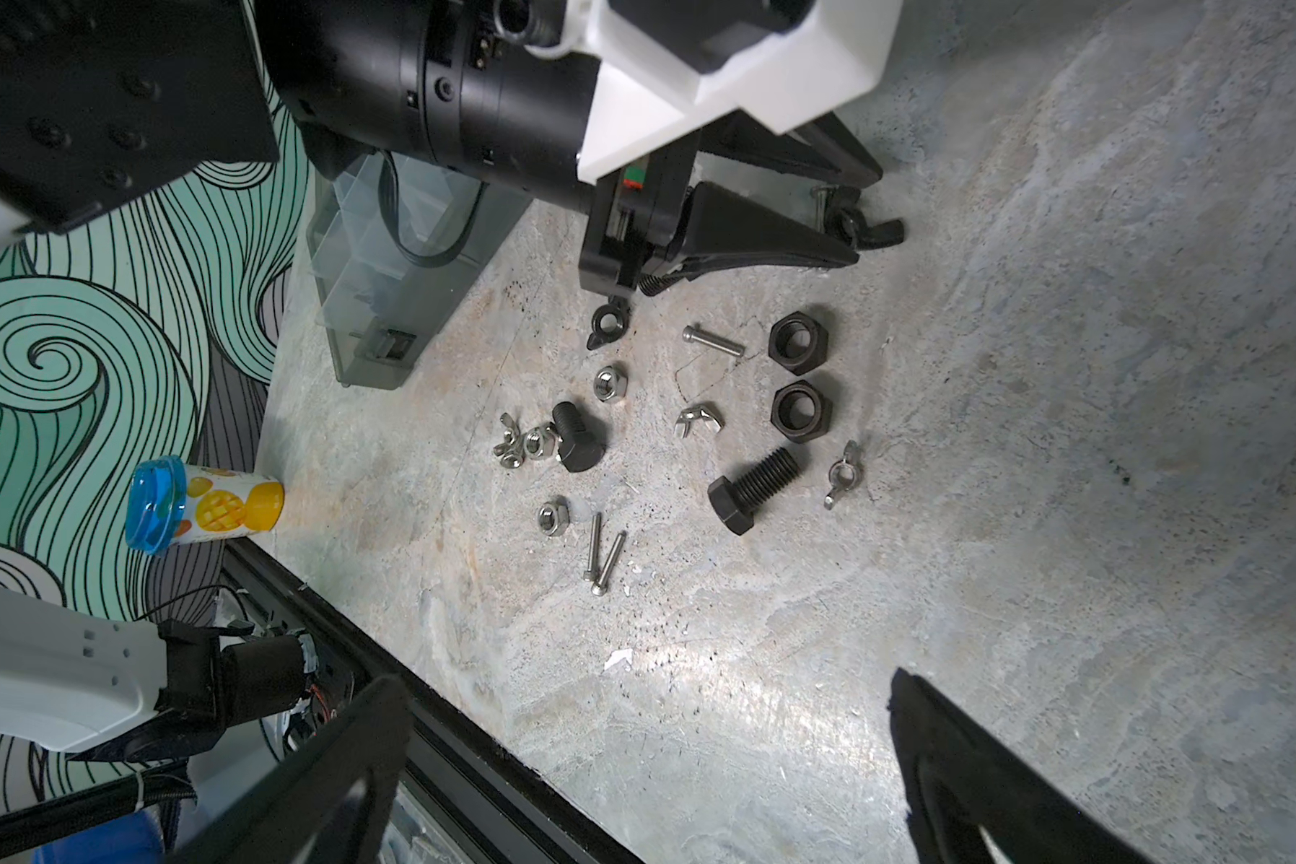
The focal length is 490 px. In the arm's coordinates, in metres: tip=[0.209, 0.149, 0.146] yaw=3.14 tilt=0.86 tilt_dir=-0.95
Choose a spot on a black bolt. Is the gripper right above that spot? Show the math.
Black bolt: at (742, 494)
Where the gripper would land: (824, 613)
Error right in the image ≈ -0.028 m
Error up in the image ≈ 0.047 m
Image right, in the arm's axes = (cos(yaw), sin(yaw)) = (cos(3.14), sin(3.14)) = (-1.000, 0.002)
Image up, in the arm's axes = (-sin(yaw), cos(yaw)) = (-0.002, -1.000)
Move = error right × image right + error up × image up = -0.028 × (-1.000, 0.002) + 0.047 × (-0.002, -1.000) = (0.028, -0.047) m
Goal = tip + move = (0.209, 0.149) + (0.028, -0.047) = (0.237, 0.102) m
Distance to move = √(0.028² + (-0.047)²) = 0.055 m
Lined up (within 0.02 m)? 0.055 ≥ 0.02, so no
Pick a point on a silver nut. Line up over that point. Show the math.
Silver nut: at (612, 383)
Where the gripper would land: (824, 613)
Error right in the image ≈ -0.113 m
Error up in the image ≈ 0.114 m
Image right, in the arm's axes = (cos(yaw), sin(yaw)) = (cos(3.14), sin(3.14)) = (-1.000, 0.002)
Image up, in the arm's axes = (-sin(yaw), cos(yaw)) = (-0.002, -1.000)
Move = error right × image right + error up × image up = -0.113 × (-1.000, 0.002) + 0.114 × (-0.002, -1.000) = (0.113, -0.114) m
Goal = tip + move = (0.209, 0.149) + (0.113, -0.114) = (0.322, 0.035) m
Distance to move = √(0.113² + (-0.114)²) = 0.161 m
Lined up to begin with (within 0.02 m)? 0.161 ≥ 0.02, so no
